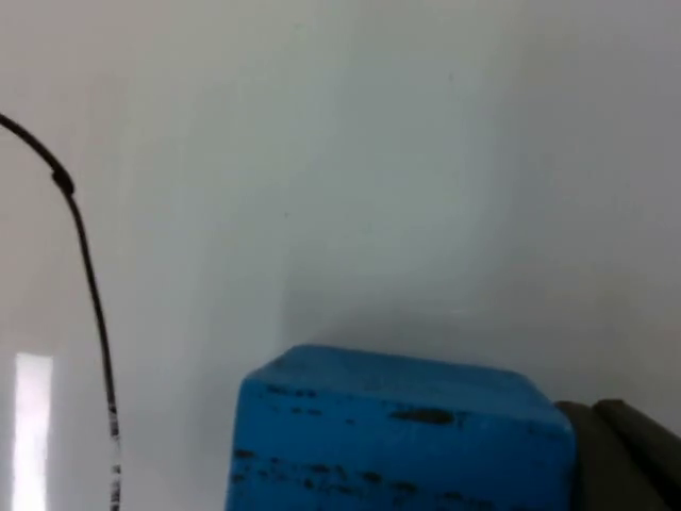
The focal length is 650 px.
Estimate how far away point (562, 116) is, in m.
0.155
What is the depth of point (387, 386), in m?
0.114
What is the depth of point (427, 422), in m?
0.101
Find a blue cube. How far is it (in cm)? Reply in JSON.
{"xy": [399, 437], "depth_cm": 10.2}
